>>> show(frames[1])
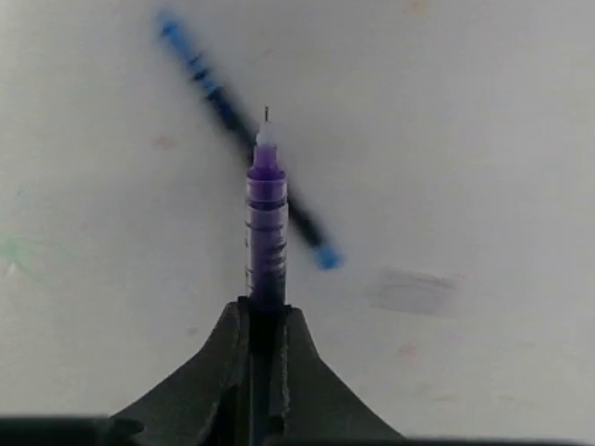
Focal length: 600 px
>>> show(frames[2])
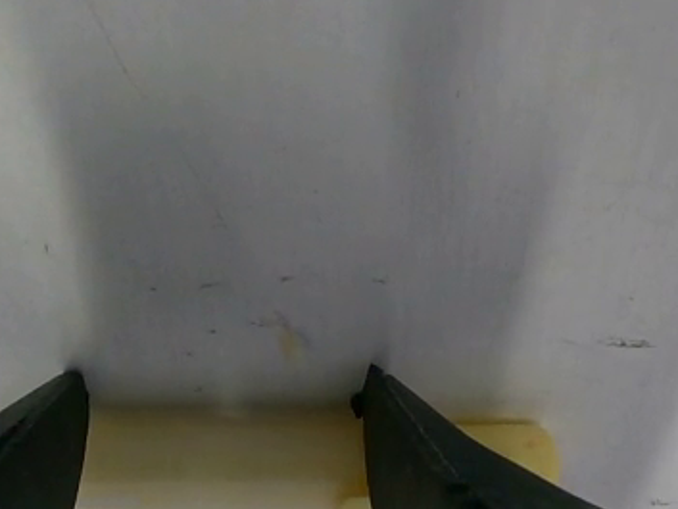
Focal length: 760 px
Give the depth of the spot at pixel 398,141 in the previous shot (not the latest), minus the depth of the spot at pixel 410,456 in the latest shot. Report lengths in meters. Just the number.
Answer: 0.151
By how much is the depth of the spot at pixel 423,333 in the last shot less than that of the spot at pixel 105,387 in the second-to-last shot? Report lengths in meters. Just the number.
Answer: 0.097
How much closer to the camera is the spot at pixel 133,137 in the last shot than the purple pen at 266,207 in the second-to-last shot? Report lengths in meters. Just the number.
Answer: 0.023
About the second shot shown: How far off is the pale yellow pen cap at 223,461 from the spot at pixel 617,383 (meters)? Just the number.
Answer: 0.079
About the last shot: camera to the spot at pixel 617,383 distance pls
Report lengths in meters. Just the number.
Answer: 0.153
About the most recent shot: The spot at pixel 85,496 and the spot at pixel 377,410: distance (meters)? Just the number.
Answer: 0.064
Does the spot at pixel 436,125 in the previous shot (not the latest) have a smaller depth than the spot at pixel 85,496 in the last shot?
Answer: no
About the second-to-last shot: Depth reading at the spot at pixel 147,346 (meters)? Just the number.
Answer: 0.239
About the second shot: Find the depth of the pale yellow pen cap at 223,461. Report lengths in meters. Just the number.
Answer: 0.146
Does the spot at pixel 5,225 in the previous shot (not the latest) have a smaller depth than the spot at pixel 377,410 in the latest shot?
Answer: no
